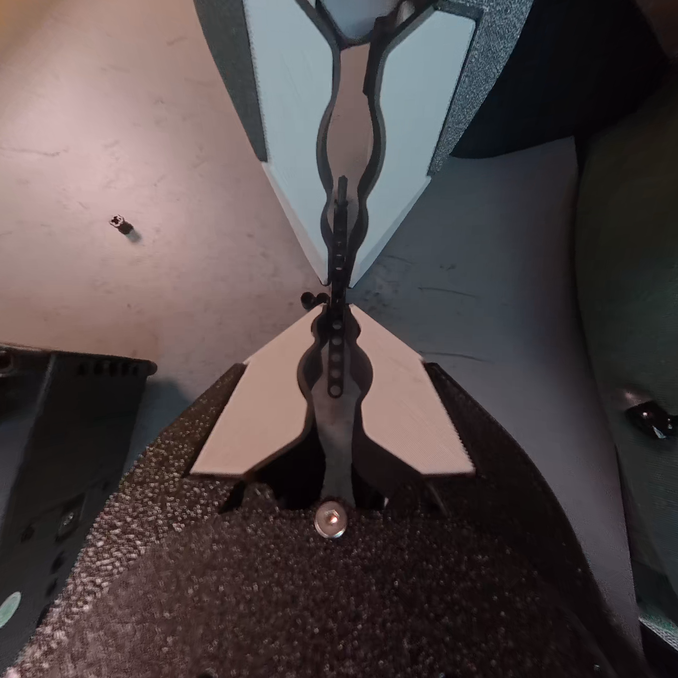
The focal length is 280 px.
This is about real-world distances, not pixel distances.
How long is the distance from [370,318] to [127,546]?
0.329 ft

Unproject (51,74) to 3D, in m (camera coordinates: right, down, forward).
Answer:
(-0.178, -0.164, 0.176)

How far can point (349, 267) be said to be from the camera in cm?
13.8

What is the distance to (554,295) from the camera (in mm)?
168

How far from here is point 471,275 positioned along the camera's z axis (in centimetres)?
16.8

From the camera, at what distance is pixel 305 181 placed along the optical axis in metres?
0.109

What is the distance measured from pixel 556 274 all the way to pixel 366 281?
115 mm

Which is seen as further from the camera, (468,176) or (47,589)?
(468,176)

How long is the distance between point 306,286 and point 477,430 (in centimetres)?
11.6

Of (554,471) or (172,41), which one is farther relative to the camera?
(172,41)

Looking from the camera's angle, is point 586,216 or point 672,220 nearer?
point 672,220

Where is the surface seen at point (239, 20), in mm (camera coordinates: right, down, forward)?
(-27, -88, 79)

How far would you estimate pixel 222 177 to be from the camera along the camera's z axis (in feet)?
0.560

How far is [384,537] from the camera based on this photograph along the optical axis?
0.162 ft

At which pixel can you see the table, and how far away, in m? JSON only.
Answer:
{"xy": [111, 127], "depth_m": 0.172}

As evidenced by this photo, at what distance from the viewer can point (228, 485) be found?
0.201 feet

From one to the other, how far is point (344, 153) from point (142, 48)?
5.83 inches

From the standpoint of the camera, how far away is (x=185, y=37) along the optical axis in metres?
0.187
